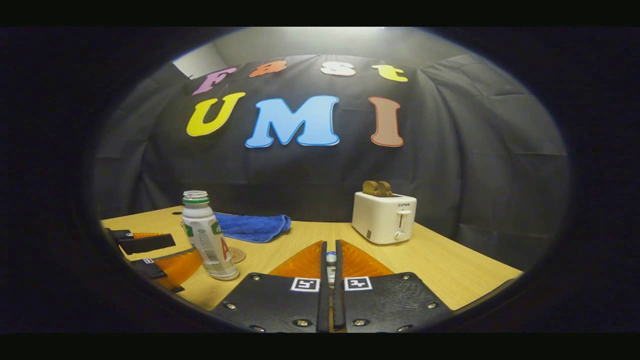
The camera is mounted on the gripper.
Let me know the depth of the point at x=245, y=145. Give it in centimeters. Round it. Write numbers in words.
fifty-three centimetres

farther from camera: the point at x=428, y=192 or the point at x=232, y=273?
the point at x=428, y=192

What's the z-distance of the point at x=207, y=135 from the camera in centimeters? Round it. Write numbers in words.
forty-nine centimetres

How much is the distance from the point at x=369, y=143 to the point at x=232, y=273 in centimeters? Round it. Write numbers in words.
sixty-three centimetres

